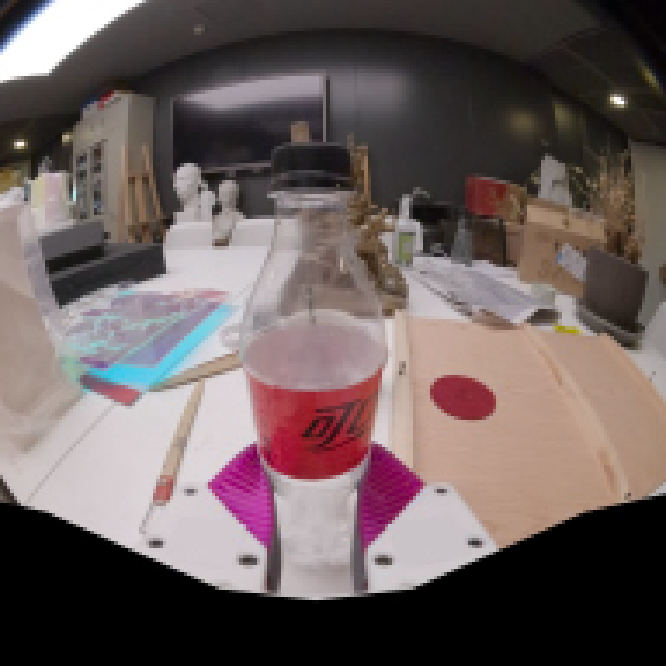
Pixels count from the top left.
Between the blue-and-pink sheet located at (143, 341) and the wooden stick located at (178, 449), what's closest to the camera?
The wooden stick.
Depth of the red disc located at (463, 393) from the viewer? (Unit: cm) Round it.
36 cm.
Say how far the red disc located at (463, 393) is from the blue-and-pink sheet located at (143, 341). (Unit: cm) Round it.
45 cm.
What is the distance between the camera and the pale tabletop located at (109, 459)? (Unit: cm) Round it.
23 cm.
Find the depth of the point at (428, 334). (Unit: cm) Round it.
51 cm.
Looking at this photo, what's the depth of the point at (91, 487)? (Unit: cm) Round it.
19 cm.
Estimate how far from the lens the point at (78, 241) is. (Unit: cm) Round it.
68 cm.
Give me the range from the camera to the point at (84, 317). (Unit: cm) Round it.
46 cm.
